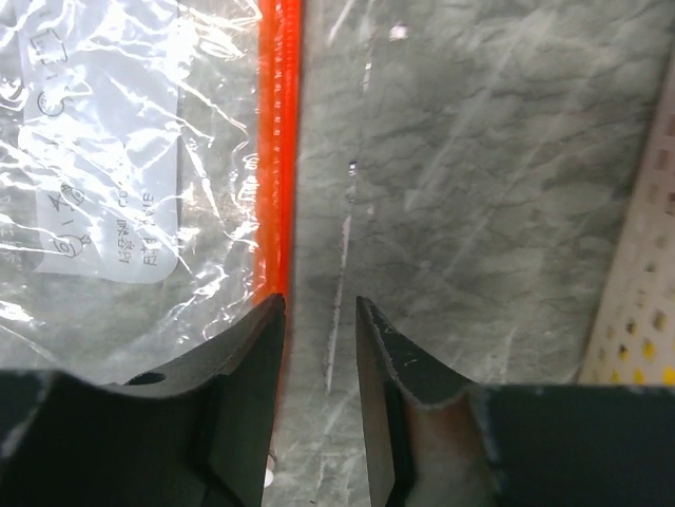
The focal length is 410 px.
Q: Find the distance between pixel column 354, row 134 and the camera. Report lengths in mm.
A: 146mm.
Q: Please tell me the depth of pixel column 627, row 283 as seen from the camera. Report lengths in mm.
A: 143mm.
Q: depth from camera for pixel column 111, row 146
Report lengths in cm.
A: 14.7cm.
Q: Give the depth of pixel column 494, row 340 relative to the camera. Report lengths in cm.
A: 17.9cm.
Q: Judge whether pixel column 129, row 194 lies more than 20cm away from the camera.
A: No.
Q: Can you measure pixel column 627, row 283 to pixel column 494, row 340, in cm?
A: 5.6cm.
